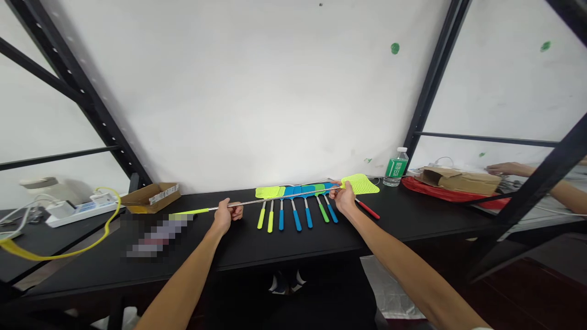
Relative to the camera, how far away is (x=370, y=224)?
1.192 ft

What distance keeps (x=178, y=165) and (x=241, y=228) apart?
0.44 meters

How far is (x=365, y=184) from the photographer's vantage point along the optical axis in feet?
1.60

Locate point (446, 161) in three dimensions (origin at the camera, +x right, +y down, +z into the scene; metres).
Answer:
(0.719, -0.024, 0.701)

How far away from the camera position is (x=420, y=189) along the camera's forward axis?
605mm

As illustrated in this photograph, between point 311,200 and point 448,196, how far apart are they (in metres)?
0.49

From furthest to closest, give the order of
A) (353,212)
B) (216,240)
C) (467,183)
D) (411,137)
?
(411,137), (467,183), (353,212), (216,240)

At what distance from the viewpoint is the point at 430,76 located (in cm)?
53.3

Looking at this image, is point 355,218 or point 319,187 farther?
point 319,187

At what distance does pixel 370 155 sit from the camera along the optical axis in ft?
2.34

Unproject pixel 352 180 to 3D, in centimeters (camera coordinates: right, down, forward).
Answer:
(19.1, 6.7, 50.4)

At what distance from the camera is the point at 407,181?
2.115ft

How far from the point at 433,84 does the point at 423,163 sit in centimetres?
57.3

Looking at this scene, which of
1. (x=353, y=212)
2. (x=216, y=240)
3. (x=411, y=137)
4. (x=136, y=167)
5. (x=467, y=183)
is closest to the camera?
(x=216, y=240)

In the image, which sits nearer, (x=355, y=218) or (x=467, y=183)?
(x=355, y=218)

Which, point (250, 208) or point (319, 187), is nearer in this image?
point (250, 208)

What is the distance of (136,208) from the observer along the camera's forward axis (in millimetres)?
502

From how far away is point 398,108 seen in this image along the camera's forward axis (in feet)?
1.95

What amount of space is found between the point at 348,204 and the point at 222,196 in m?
0.52

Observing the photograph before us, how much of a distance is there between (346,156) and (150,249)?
794mm

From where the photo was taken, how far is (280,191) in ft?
2.08

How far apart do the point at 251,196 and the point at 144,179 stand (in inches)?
17.15

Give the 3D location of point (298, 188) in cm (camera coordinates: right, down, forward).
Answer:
(1.1, 13.4, 65.4)
